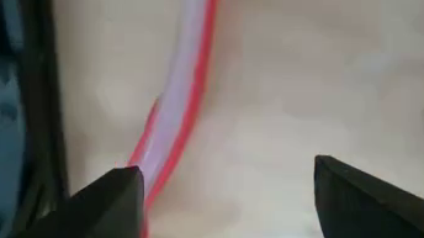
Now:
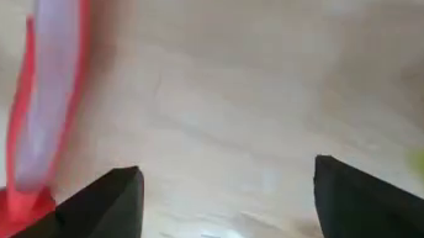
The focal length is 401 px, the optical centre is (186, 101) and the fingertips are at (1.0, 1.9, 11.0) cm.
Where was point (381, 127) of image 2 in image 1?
[410, 153]
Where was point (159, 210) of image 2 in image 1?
[240, 226]
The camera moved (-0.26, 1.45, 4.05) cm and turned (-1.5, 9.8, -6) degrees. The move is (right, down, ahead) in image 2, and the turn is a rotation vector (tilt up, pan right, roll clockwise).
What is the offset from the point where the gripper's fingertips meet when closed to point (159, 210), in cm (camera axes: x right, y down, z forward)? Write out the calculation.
Same point in image 1: (240, 226)
Lens distortion: small
Without the rotation = (240, 226) rotated by (1.5, -9.8, 6) degrees = (158, 215)
Disparity in y = 215 − 210 = 5 px, too small to triangulate
Depth ≈ 17.4 cm
Right of the camera = (x − centre x) × depth ÷ focal length = (159 − 186) × 17.4 ÷ 401 = -1.2 cm
Down from the camera = (y − centre y) × depth ÷ focal length = (210 − 101) × 17.4 ÷ 401 = 4.7 cm
From the fingertips = (right, down, depth) − fingertips = (-1.2, 4.7, 17.4) − (1.0, 1.9, 11.0) = (-2.2, 2.8, 6.4) cm
Between the fingers? no
